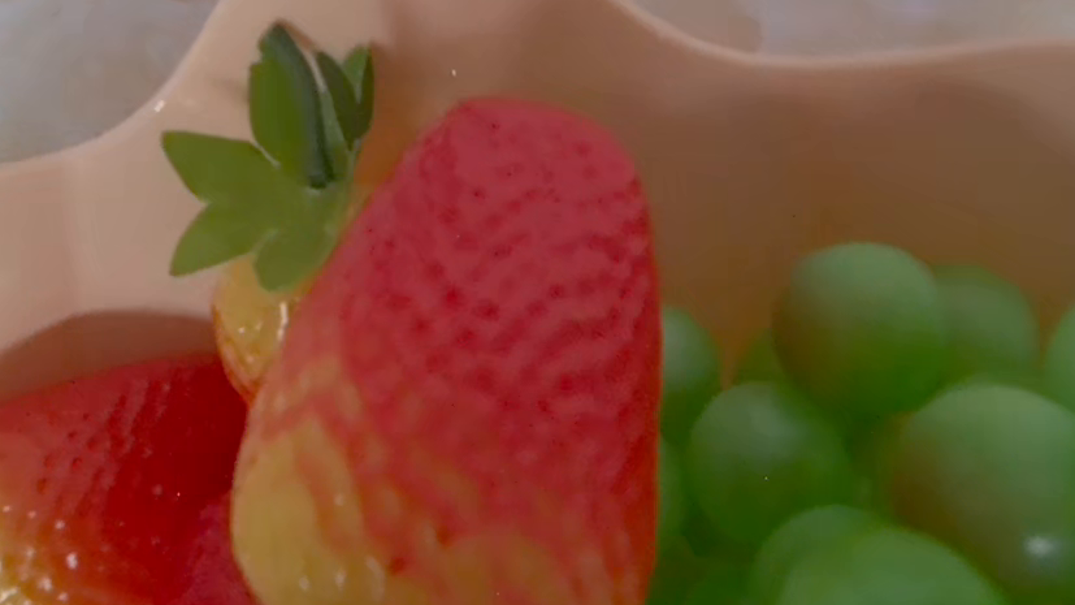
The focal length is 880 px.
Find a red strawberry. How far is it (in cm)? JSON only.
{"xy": [441, 509], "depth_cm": 7.1}
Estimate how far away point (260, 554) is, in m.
0.077
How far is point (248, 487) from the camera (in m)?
0.079
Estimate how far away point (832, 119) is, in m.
0.113
